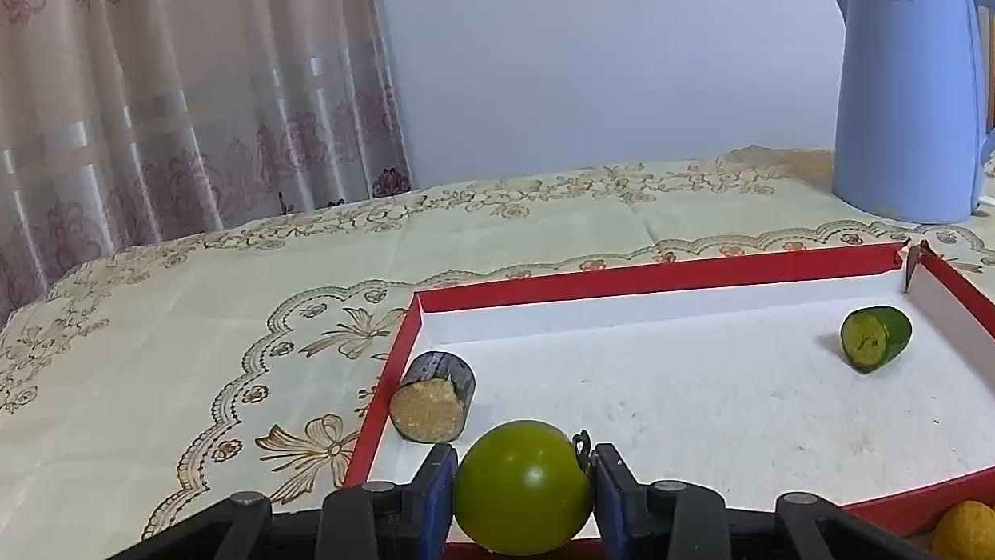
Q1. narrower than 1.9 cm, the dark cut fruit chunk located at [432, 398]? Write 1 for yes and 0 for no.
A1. 0

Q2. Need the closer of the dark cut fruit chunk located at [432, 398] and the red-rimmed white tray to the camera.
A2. the dark cut fruit chunk

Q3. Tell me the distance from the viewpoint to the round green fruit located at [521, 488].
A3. 12.3 cm

